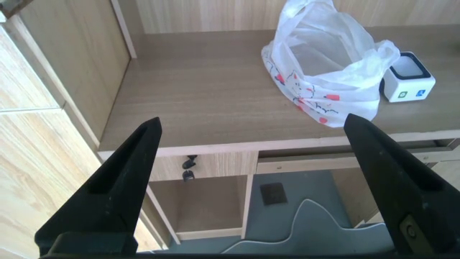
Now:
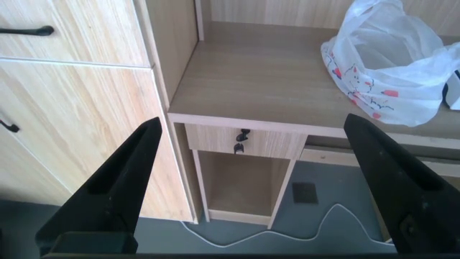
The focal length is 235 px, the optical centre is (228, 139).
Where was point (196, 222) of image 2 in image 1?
[166, 248]
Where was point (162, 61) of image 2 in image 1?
[77, 96]
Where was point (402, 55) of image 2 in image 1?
[340, 52]
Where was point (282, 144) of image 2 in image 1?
[235, 162]
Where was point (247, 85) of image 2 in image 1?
[188, 105]
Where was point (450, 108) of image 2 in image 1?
[389, 101]
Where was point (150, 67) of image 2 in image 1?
[60, 107]
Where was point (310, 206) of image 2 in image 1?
[280, 206]
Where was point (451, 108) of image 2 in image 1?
[390, 101]
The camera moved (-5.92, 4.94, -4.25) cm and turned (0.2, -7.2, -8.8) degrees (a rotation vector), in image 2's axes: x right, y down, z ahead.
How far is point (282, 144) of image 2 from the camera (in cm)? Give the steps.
In image 1: (235, 162)
Lens distortion: small
Without the rotation = (235, 162) rotated by (-0.2, 7.2, 8.8) degrees = (261, 166)
Disparity in y = 166 - 144 = 22 px
Pixels from centre = 166 - 139 = 27 px
Depth = (focal length * move down - pixels from centre * move ahead) / disparity = (235 * 4.94 - 27 * (-4.25)) / 22 = (1160.9 - (-114.75)) / 22 = 1275.65 / 22 = 58.0 cm
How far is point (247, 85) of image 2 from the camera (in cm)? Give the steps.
In image 1: (188, 105)
Lens distortion: small
Without the rotation = (188, 105) rotated by (-0.2, 7.2, 8.8) degrees = (223, 103)
Disparity in x = 223 - 247 = -24 px
Pixels from centre = 223 - 228 = -5 px
Depth = (focal length * move right - pixels from centre * move ahead) / disparity = (235 * (-5.92) - (-5) * (-4.25)) / (-24) = (-1391.2 - 21.25) / (-24) = -1412.45 / (-24) = 58.9 cm
